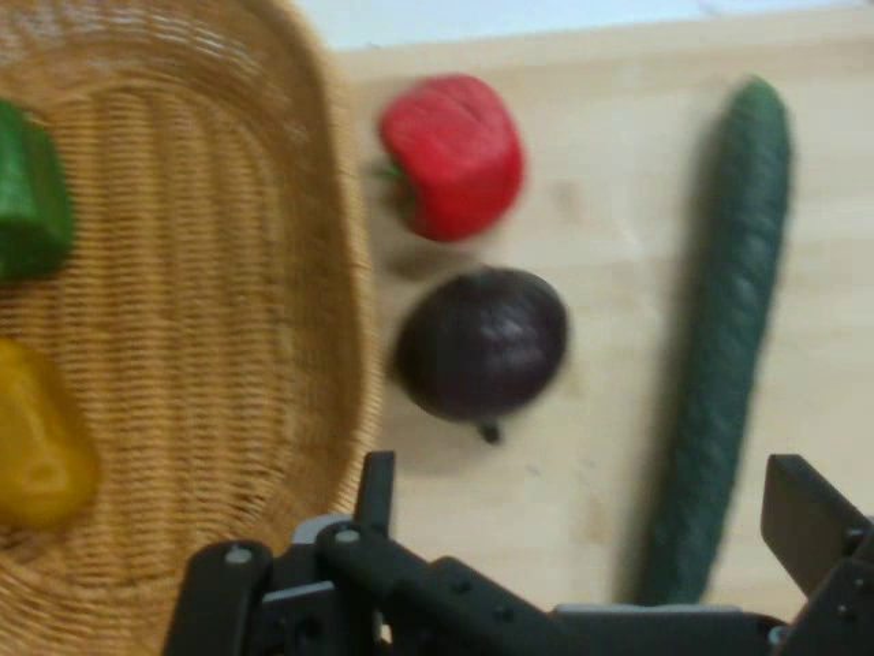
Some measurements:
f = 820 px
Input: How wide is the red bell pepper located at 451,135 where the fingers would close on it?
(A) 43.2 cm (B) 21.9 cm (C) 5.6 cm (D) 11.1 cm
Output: (C) 5.6 cm
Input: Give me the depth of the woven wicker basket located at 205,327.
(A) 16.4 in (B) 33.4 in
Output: (A) 16.4 in
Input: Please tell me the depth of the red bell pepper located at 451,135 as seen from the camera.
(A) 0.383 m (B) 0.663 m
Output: (A) 0.383 m
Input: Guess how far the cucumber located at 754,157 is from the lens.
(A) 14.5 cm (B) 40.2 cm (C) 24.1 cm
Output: (B) 40.2 cm
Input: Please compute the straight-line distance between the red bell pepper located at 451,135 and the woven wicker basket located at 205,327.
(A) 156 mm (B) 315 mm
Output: (A) 156 mm
